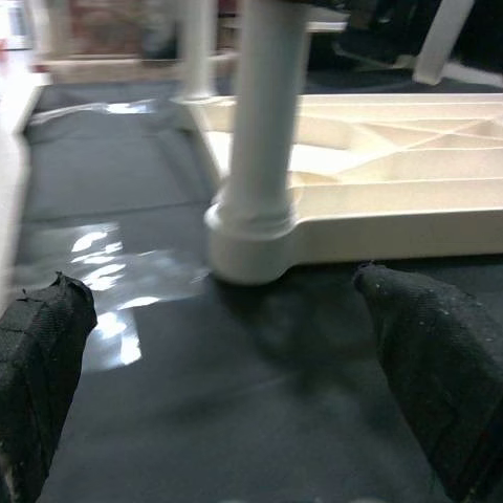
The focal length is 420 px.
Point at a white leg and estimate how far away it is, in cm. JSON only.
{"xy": [202, 78], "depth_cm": 55.0}
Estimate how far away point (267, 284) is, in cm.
27.9
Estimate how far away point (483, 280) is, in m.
0.280
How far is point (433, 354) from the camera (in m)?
0.075
